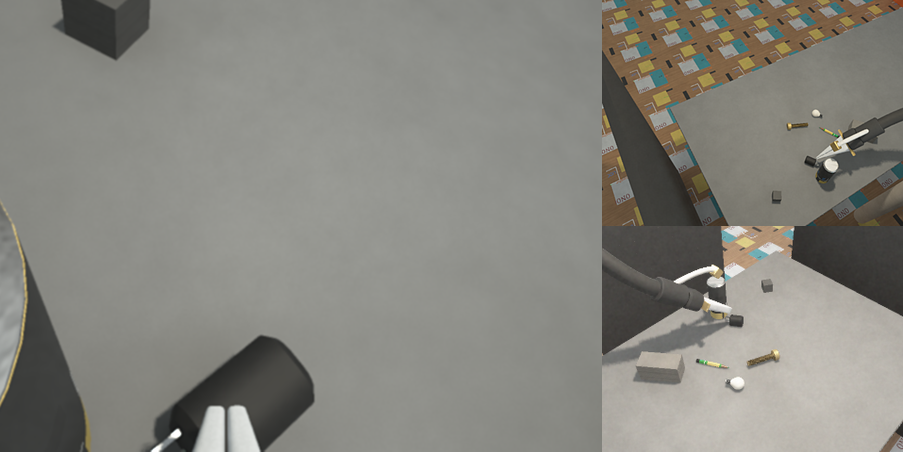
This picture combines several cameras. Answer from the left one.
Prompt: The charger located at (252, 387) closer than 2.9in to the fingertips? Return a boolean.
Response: True

